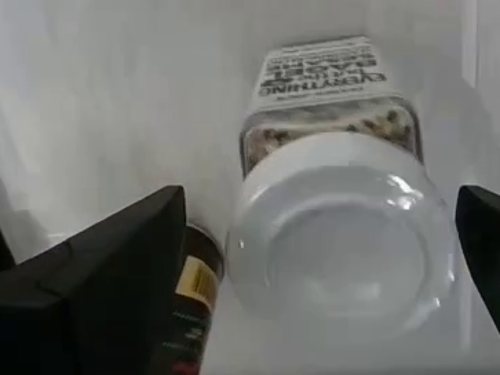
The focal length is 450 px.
<question>Am I, at my fingertips, closer than 8.6 millimetres to the white lid? (Y/N)</question>
<answer>N</answer>
